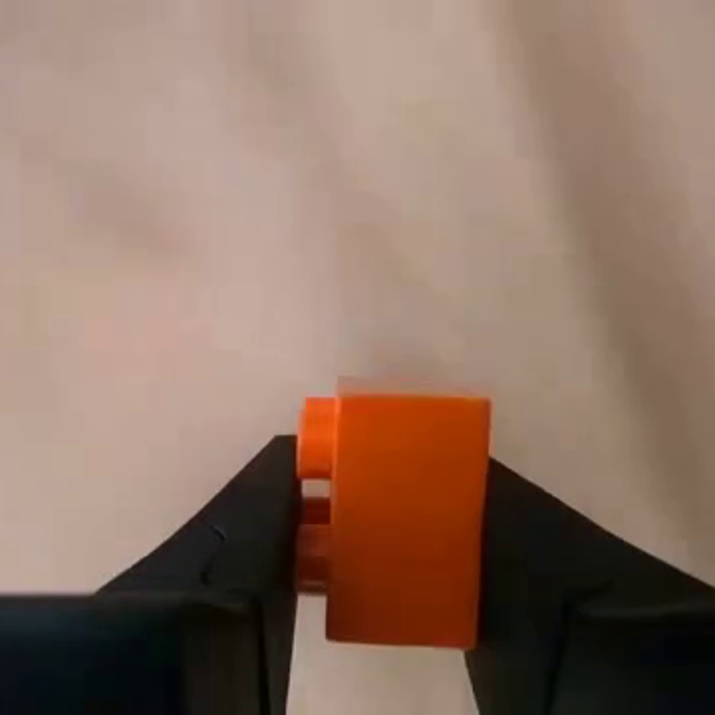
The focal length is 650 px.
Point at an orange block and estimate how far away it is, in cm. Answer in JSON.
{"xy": [396, 445], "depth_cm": 8.1}
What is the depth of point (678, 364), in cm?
15.2
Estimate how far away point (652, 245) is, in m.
0.155
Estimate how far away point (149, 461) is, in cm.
16.4
